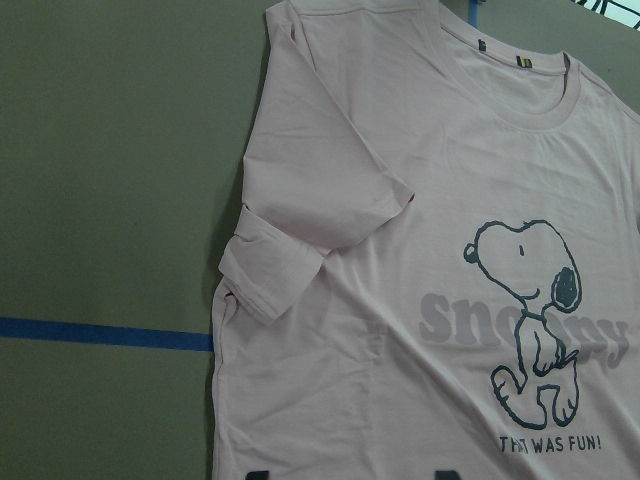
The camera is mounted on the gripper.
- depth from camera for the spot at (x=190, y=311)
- 27.6 centimetres
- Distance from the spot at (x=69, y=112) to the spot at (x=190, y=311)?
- 14.1 centimetres
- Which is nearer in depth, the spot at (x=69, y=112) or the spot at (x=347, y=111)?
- The spot at (x=69, y=112)
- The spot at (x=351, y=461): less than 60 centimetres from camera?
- Yes
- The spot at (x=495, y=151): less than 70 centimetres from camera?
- Yes
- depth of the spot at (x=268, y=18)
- 35.5 centimetres
